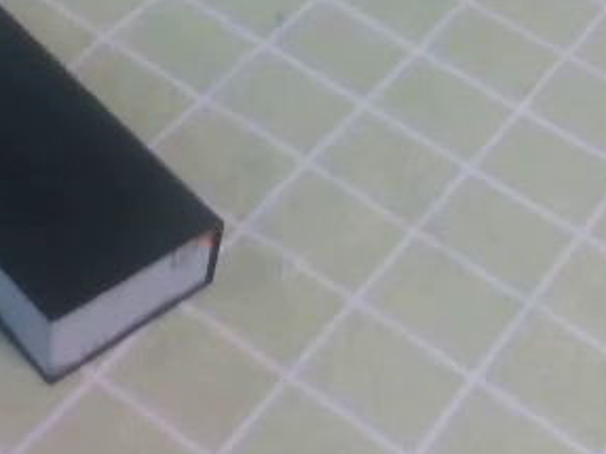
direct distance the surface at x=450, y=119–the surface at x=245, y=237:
10.2 cm
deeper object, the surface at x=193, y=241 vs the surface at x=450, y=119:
the surface at x=450, y=119
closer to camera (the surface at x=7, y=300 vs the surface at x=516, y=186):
the surface at x=7, y=300
